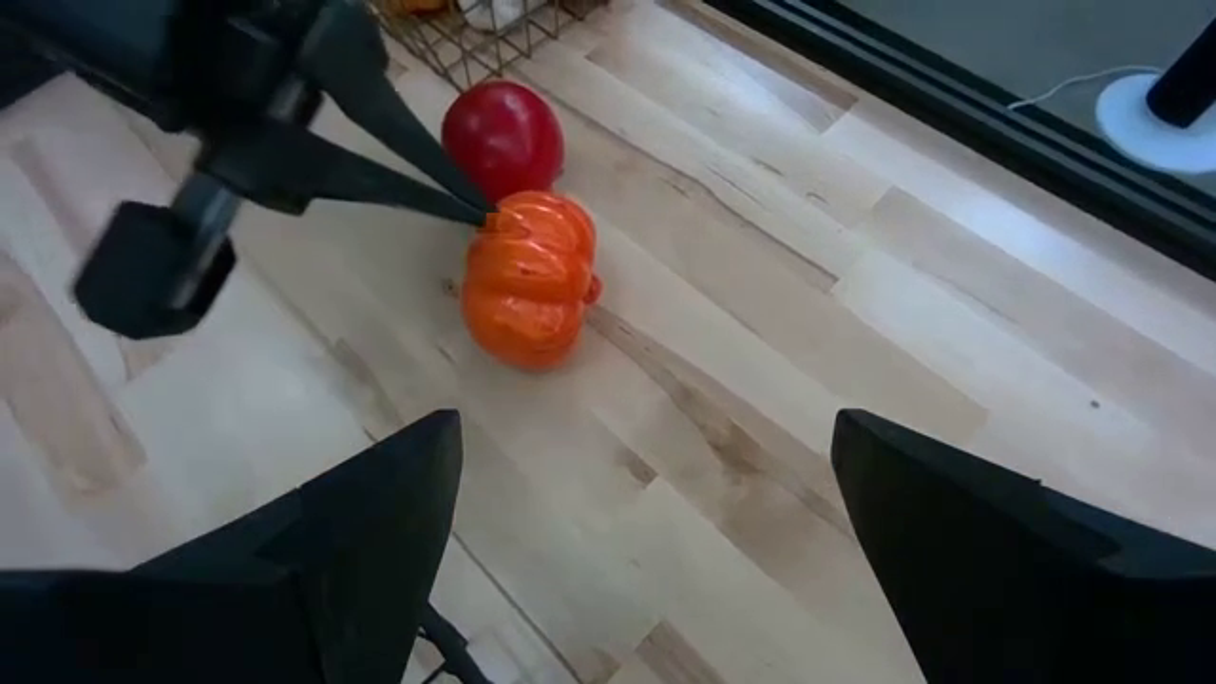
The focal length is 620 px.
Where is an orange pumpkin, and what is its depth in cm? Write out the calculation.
Location: (529, 278)
Edge pixels: (499, 360), (561, 197)
Span in pixels = √((561 - 499)² + (360 - 197)²) = 174 px
True span ≈ 8.1 cm
Depth = focal length · true span / span in pixels = 620 · 8.1 / 174 = 28.9 cm
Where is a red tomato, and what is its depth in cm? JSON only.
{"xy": [504, 133], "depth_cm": 32.6}
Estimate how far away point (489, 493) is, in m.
0.294
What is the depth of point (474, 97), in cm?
33.2
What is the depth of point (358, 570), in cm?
7.0
